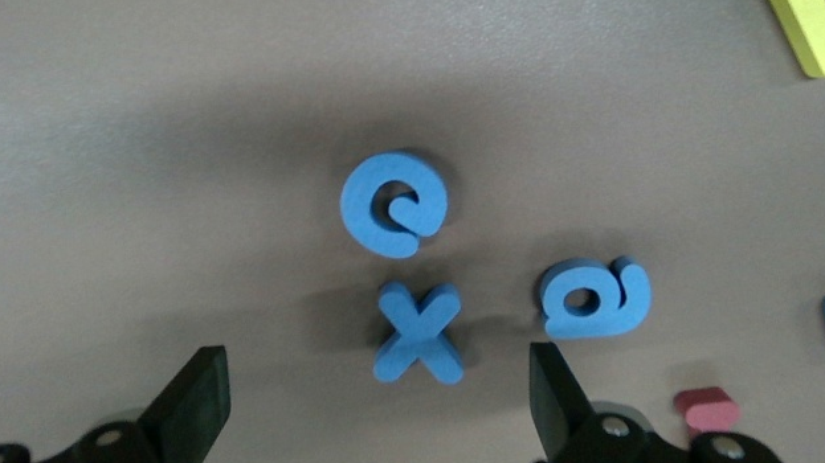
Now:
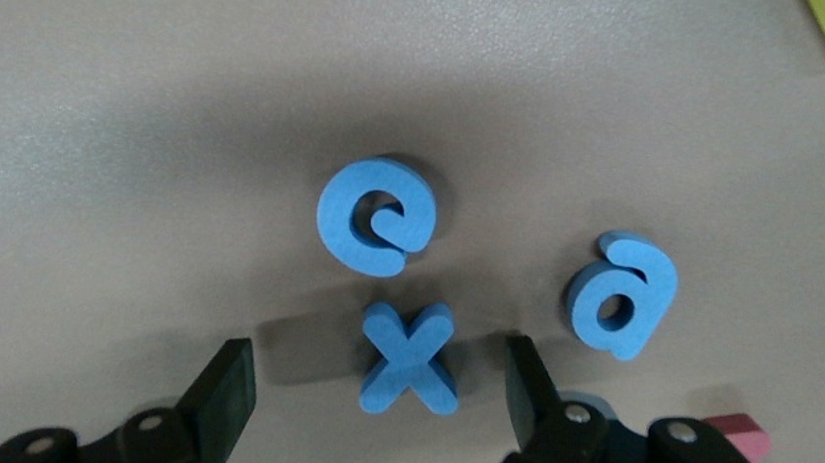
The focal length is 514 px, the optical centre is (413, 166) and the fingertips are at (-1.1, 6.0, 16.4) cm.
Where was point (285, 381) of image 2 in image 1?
[305, 353]
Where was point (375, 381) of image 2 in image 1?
[388, 353]
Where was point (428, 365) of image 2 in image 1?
[436, 339]
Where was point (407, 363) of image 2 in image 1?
[417, 336]
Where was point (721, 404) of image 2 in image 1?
[697, 378]
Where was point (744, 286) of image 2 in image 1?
[720, 273]
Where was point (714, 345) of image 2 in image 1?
[692, 326]
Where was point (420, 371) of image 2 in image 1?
[429, 344]
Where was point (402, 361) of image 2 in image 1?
[414, 335]
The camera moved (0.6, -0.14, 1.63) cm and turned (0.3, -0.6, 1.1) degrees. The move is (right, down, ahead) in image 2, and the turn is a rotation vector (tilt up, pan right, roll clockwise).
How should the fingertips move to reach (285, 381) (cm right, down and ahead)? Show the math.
Match in image 1: (305, 353)
Lens distortion: small
Corrected for the turn = (305, 353) rotated by (-0.3, 0.6, -1.1) degrees = (314, 358)
Disparity in x = 314 - 285 = 29 px
Pixels from centre = 314 - 413 = -99 px
Depth = (focal length · move right - pixels from centre · move ahead) / disparity = (514 · 0.6 - (-99) · 1.63) / 29 = (308.4 - (-161.37)) / 29 = 469.77 / 29 = 16.2 cm
Right of the camera = (x - centre x) · depth / focal length = (285 - 413) · 16.2 / 514 = -4.0 cm
Down from the camera = (y - centre y) · depth / focal length = (381 - 166) · 16.2 / 514 = 6.8 cm
Offset = (right, down, depth) - fingertips = (-4.0, 6.8, 16.2) - (-1.1, 6.0, 16.4) = (-2.9, 0.8, -0.2) cm
Would closing now pinch that exact spot? maybe
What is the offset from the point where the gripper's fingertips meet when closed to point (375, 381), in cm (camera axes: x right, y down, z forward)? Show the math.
Match in image 1: (388, 353)
Lens distortion: small
Corrected for the turn = (388, 353) rotated by (-0.3, 0.6, -1.1) degrees = (397, 356)
Disparity in y = 356 - 381 = -25 px
Pixels from centre = 356 - 166 = 190 px
Depth = (focal length · move down - pixels from centre · move ahead) / disparity = (514 · (-0.14) - 190 · 1.63) / (-25) = (-71.96 - 309.7) / (-25) = -381.66 / (-25) = 15.3 cm
Right of the camera = (x - centre x) · depth / focal length = (375 - 413) · 15.3 / 514 = -1.1 cm
Down from the camera = (y - centre y) · depth / focal length = (381 - 166) · 15.3 / 514 = 6.4 cm
Offset = (right, down, depth) - fingertips = (-1.1, 6.4, 15.3) - (-1.1, 6.0, 16.4) = (0.0, 0.4, -1.1) cm
Would closing now pinch that exact spot? yes
